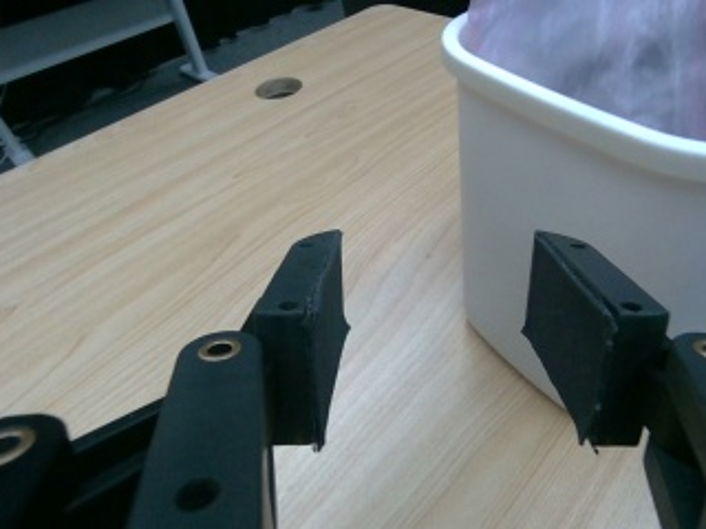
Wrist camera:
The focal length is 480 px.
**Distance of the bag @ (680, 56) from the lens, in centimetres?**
12.8 cm.

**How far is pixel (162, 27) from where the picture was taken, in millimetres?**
2174 mm.

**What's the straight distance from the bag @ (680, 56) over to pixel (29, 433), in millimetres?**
169 mm.

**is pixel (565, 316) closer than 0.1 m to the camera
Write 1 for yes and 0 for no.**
1

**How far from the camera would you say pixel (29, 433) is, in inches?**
2.4 in.

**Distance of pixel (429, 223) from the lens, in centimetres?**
33.1 cm.

